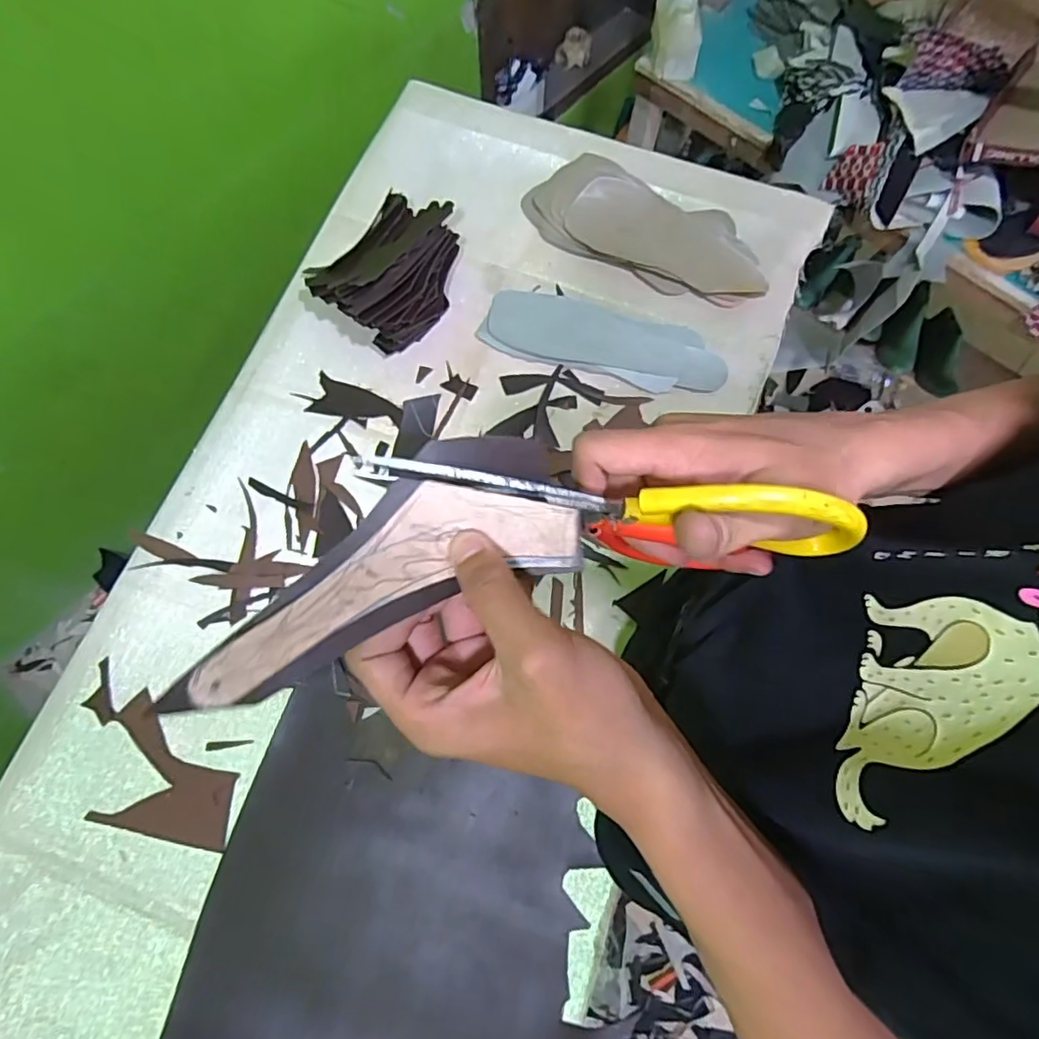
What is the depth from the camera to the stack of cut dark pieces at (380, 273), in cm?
71.9
